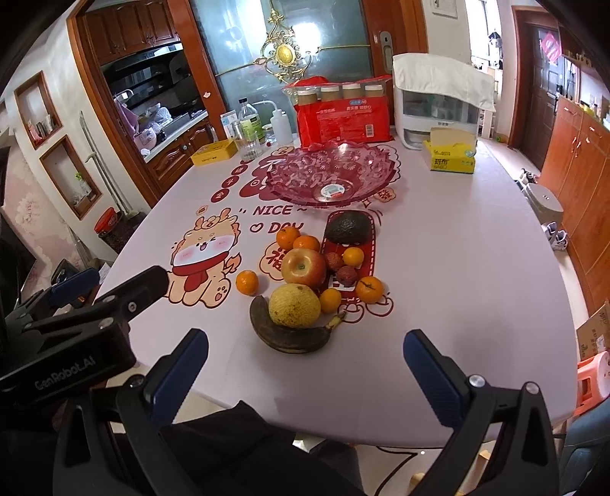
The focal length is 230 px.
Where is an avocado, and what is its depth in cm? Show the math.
Location: (348, 228)
Opposite edges: (326, 227), (371, 227)
Span in pixels = 371 - 326 = 45 px
Real span ≈ 7.7 cm
Distance from the camera = focal length × real span / span in pixels = 230 × 7.7 / 45 = 39.4 cm
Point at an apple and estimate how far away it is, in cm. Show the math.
Location: (304, 266)
Opposite edges: (281, 262), (325, 272)
Span in pixels = √((325 - 281)² + (272 - 262)²) = 45 px
Real span ≈ 6.6 cm
Distance from the camera = focal length × real span / span in pixels = 230 × 6.6 / 45 = 33.7 cm
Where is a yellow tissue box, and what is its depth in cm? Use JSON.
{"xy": [456, 157], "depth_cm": 45.4}
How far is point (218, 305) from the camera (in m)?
0.380
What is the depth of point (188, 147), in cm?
156.9
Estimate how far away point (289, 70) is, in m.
0.619
